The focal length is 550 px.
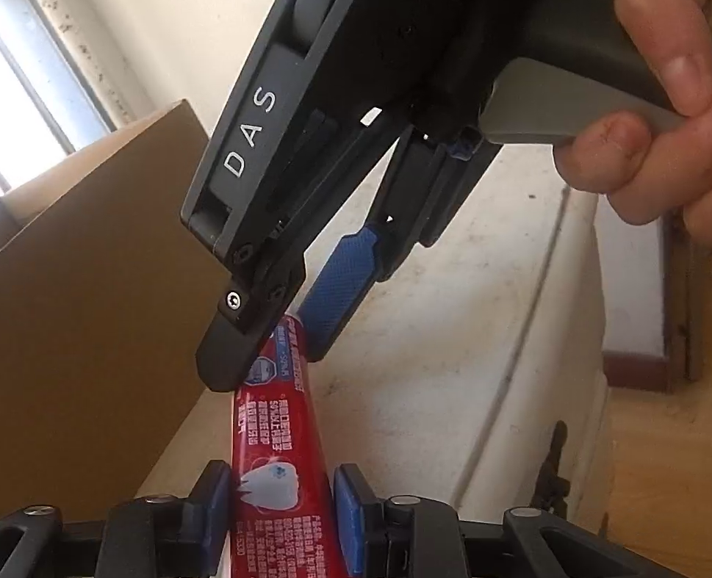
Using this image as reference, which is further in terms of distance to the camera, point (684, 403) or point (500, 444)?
point (684, 403)

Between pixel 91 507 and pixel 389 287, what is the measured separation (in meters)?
0.193

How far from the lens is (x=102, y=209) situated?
0.249 meters

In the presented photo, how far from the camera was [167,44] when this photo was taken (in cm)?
83.8

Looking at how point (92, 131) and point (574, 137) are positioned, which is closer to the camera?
point (574, 137)

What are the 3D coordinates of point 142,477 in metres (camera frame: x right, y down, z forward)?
(-0.108, 0.095, 0.256)

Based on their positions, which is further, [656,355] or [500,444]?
[656,355]

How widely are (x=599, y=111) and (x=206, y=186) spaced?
0.318 ft

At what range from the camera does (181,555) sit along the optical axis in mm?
92

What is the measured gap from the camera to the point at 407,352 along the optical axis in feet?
0.849

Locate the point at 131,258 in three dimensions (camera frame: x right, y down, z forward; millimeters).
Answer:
(-112, -17, 265)

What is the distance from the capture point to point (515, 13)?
0.393 ft

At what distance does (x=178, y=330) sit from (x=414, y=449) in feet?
0.494

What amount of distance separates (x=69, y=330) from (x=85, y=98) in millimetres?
855

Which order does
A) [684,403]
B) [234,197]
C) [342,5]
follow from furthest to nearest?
[684,403] > [234,197] > [342,5]

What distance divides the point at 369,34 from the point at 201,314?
0.233 meters

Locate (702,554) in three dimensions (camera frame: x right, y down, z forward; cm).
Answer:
(54.5, 38.1, 65.3)

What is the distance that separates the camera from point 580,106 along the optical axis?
0.401 ft

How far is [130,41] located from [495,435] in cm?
93.8

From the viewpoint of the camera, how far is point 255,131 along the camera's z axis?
0.117m

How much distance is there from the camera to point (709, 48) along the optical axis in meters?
0.097

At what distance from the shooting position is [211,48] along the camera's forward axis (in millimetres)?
813

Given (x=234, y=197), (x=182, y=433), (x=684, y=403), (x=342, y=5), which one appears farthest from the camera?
(x=684, y=403)
